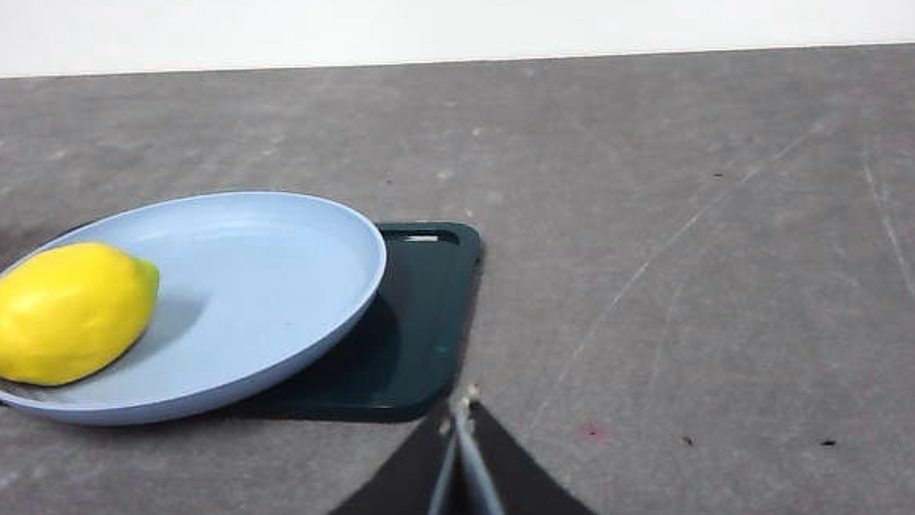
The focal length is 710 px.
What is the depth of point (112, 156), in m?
0.583
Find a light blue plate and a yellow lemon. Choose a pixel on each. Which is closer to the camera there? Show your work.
Light blue plate: at (271, 285), depth ~ 38.3 cm
Yellow lemon: at (62, 311), depth ~ 30.1 cm
Comparison: 30.1 < 38.3
Closer to the camera: yellow lemon
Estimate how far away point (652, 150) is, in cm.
51.9
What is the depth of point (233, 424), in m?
0.309
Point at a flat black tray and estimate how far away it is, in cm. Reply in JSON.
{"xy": [414, 315], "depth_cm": 35.8}
